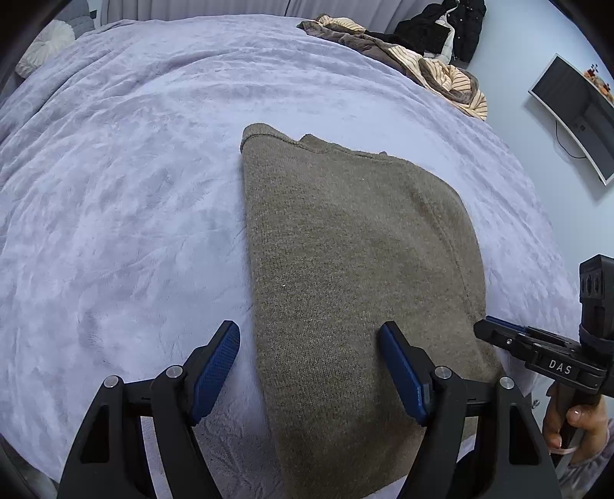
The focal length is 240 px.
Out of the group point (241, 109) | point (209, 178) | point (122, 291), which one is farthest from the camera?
point (241, 109)

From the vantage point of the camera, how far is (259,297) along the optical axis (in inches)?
4.72

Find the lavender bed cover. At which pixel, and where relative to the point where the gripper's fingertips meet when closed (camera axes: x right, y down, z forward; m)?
(127, 215), offset (-0.156, -0.075, 0.027)

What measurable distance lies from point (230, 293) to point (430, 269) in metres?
0.142

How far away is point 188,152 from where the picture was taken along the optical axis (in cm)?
20.9

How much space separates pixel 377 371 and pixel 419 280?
72mm

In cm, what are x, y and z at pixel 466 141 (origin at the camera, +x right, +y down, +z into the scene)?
(35.6, -27.3, 39.8)

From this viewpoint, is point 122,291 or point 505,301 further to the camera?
point 505,301

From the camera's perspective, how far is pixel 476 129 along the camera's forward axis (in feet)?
1.454

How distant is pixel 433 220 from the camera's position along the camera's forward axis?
7.08 inches

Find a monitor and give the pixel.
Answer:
[576,115]

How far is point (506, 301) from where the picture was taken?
0.686ft

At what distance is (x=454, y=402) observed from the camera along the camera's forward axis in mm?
56

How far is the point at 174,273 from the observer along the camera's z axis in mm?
148

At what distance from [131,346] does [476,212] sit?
41.8cm

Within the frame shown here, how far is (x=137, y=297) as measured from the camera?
132 mm

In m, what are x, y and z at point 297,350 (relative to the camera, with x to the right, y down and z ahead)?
(-0.005, 0.041, 0.105)

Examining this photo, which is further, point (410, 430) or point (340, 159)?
point (340, 159)

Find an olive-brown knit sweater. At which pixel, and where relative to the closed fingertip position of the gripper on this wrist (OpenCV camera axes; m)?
(353, 253), offset (0.026, -0.040, 0.007)

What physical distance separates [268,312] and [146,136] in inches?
10.43
